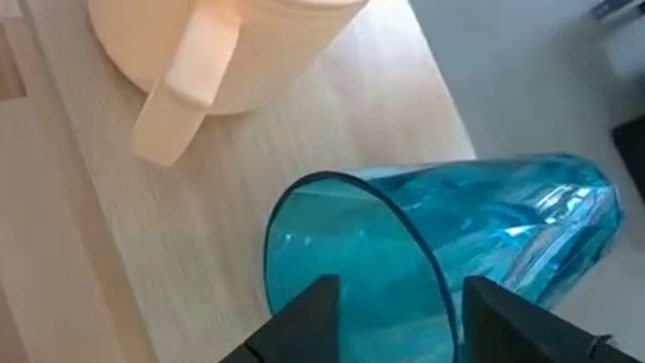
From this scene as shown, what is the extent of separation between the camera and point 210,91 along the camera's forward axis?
137mm

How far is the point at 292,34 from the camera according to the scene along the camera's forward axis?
15.7 centimetres

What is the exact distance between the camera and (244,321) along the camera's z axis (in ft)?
0.650

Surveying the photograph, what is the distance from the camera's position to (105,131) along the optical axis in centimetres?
19.9

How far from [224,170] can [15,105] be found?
187mm

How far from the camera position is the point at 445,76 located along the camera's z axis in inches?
70.60

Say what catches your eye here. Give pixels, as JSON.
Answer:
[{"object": "teal tumbler", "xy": [497, 242]}]

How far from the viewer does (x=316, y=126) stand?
245 mm

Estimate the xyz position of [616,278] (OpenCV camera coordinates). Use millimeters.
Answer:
(1132, 370, 1912)

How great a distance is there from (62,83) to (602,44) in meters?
2.757

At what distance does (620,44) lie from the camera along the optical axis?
100.93 inches

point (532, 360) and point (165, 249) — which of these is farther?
point (165, 249)

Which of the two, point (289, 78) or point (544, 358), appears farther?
point (289, 78)

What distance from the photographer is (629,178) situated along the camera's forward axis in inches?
86.86

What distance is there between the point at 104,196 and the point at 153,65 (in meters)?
0.049

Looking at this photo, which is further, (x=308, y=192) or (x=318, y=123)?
(x=318, y=123)

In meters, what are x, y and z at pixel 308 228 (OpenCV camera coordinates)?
(-0.005, 0.017, 0.190)
